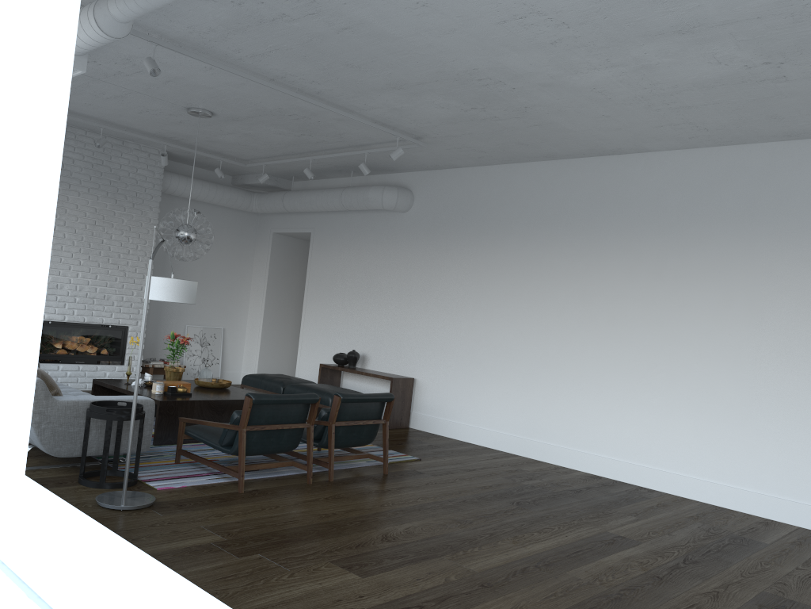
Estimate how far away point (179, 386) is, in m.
6.660
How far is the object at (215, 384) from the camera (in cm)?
738.9
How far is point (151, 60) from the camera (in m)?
5.079
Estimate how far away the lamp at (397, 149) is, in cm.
703.6
